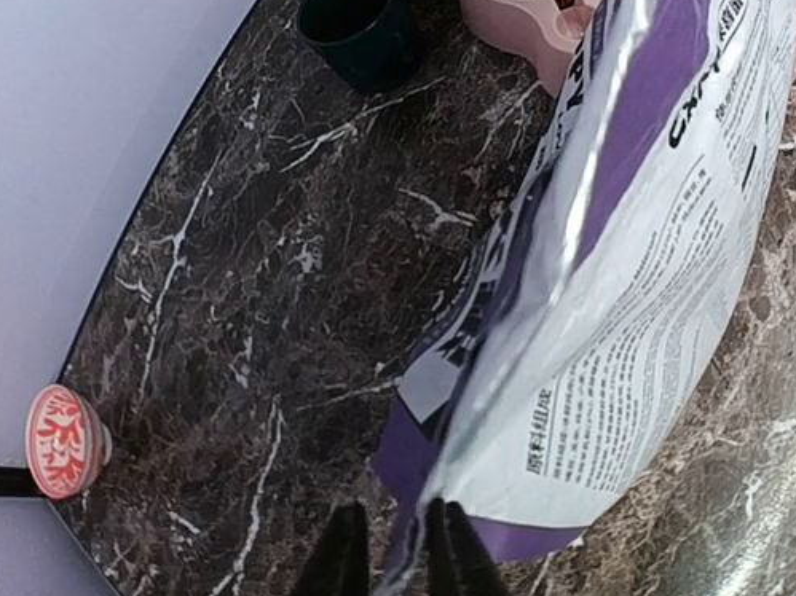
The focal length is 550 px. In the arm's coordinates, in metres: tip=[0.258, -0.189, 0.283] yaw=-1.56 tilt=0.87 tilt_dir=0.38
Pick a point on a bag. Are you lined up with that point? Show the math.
Bag: at (560, 367)
Spot straight below the gripper: (561, 458)
Error right in the image ~ 0.029 m
Error up in the image ~ 0.031 m
Image right, in the arm's axes = (cos(yaw), sin(yaw)) = (cos(-1.56), sin(-1.56)) = (0.011, -1.000)
Image up, in the arm's axes = (-sin(yaw), cos(yaw)) = (1.000, 0.011)
Move = error right * image right + error up * image up = 0.029 * (0.011, -1.000) + 0.031 * (1.000, 0.011) = (0.031, -0.029) m
Target = tip + move = (0.258, -0.189) + (0.031, -0.029) = (0.289, -0.218) m
Length of the move = sqrt(0.031**2 + (-0.029)**2) = 0.042 m
Lined up (within 0.02 m)? 0.042 >= 0.02, so no
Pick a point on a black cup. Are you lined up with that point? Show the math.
Black cup: at (351, 8)
Spot straight below the gripper: (561, 458)
Error right in the image ~ -0.126 m
Error up in the image ~ 0.370 m
Image right, in the arm's axes = (cos(yaw), sin(yaw)) = (cos(-1.56), sin(-1.56)) = (0.011, -1.000)
Image up, in the arm's axes = (-sin(yaw), cos(yaw)) = (1.000, 0.011)
Move = error right * image right + error up * image up = -0.126 * (0.011, -1.000) + 0.370 * (1.000, 0.011) = (0.369, 0.130) m
Target = tip + move = (0.258, -0.189) + (0.369, 0.130) = (0.627, -0.059) m
Length of the move = sqrt(0.369**2 + 0.130**2) = 0.391 m
Lined up (within 0.02 m)? 0.391 >= 0.02, so no
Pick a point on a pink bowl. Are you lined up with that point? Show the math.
Pink bowl: at (531, 29)
Spot straight below the gripper: (561, 458)
Error right in the image ~ 0.021 m (measured in the arm's xy plane; from this camera angle, the point appears left of the landing spot)
Error up in the image ~ 0.303 m
Image right, in the arm's axes = (cos(yaw), sin(yaw)) = (cos(-1.56), sin(-1.56)) = (0.011, -1.000)
Image up, in the arm's axes = (-sin(yaw), cos(yaw)) = (1.000, 0.011)
Move = error right * image right + error up * image up = 0.021 * (0.011, -1.000) + 0.303 * (1.000, 0.011) = (0.303, -0.018) m
Target = tip + move = (0.258, -0.189) + (0.303, -0.018) = (0.561, -0.207) m
Length of the move = sqrt(0.303**2 + (-0.018)**2) = 0.304 m
Lined up (within 0.02 m)? 0.304 >= 0.02, so no
